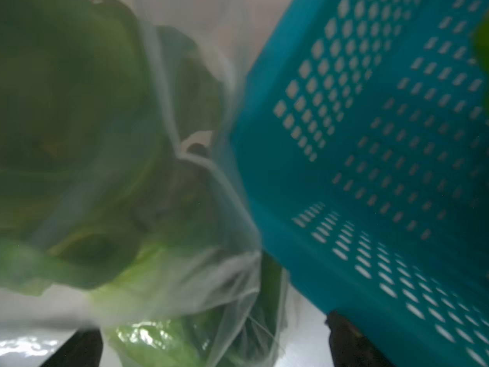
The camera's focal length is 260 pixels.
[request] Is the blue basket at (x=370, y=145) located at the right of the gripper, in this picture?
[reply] Yes.
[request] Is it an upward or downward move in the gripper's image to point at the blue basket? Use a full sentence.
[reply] From the wrist cam's viewpoint, getting the tool on the blue basket means going up.
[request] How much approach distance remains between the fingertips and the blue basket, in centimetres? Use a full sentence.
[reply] Measured along the approach axis, the fingertips are short of the blue basket by 11.9 cm.
